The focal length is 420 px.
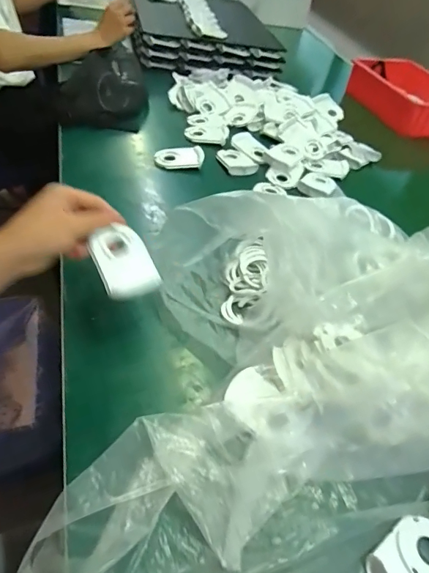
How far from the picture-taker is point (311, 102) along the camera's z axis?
1013 mm

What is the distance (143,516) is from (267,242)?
28.7 centimetres

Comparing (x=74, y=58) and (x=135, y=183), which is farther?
(x=74, y=58)

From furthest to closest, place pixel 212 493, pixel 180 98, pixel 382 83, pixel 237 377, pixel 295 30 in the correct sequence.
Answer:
pixel 295 30
pixel 382 83
pixel 180 98
pixel 237 377
pixel 212 493

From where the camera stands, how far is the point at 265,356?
17.15 inches

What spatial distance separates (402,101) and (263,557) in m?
1.12

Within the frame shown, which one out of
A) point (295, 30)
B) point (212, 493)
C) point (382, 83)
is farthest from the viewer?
point (295, 30)

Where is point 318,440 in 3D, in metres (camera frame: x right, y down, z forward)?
(0.096, 0.142, 0.384)

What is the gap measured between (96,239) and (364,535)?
374 mm

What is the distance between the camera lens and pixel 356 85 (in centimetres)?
115.4

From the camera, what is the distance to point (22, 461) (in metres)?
1.01

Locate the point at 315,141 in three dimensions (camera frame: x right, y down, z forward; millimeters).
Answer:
(206, -296, 846)

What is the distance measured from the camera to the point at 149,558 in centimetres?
31.3

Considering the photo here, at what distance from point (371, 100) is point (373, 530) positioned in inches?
43.54

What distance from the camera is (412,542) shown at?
350 mm

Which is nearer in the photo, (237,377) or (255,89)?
(237,377)

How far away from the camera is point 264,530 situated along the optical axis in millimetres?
332

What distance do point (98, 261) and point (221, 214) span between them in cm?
15.9

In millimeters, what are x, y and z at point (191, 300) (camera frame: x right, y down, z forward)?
(-28, 17, 509)

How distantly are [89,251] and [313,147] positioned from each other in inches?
22.46

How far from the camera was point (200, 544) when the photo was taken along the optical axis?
1.070 feet

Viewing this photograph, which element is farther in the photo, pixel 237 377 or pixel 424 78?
pixel 424 78

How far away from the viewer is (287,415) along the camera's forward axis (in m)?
0.38
